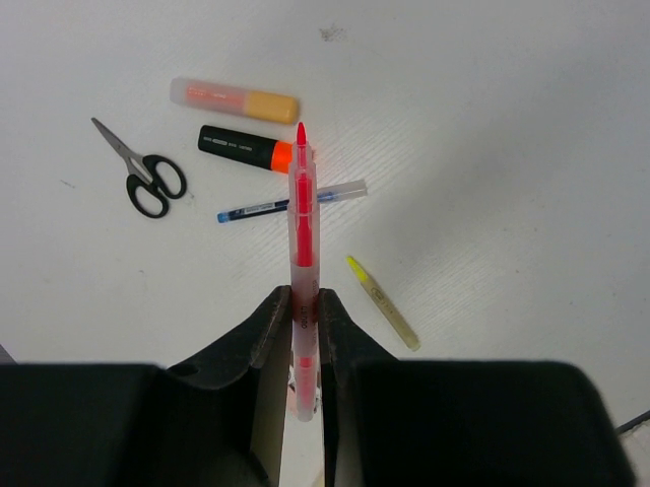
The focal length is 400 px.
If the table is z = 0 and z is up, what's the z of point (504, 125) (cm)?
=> 0.0 cm
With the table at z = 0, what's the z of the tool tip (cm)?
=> 22.0 cm
